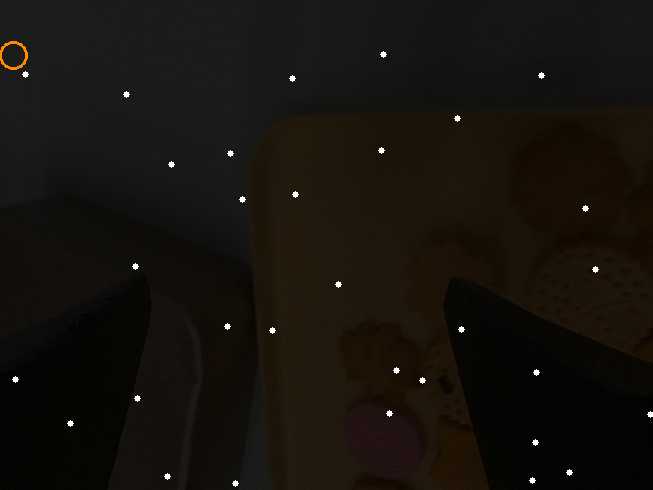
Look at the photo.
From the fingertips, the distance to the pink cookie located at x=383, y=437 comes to 15.8 centimeters.
